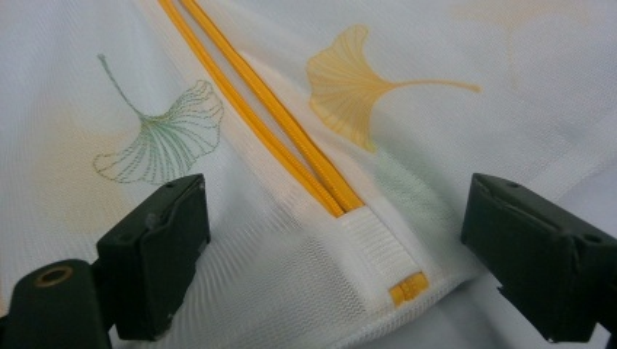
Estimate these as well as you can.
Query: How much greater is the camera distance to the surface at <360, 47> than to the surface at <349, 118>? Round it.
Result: The range offset of the surface at <360, 47> beyond the surface at <349, 118> is 2 cm.
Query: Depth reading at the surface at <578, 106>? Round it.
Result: The surface at <578, 106> sits 11 cm from the camera.
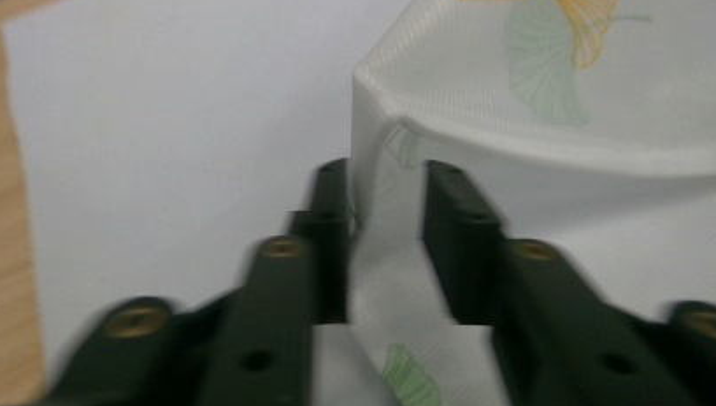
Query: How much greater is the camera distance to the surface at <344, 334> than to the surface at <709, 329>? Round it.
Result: The range offset of the surface at <344, 334> beyond the surface at <709, 329> is 6 cm.
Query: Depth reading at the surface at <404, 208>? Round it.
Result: The surface at <404, 208> sits 15 cm from the camera.
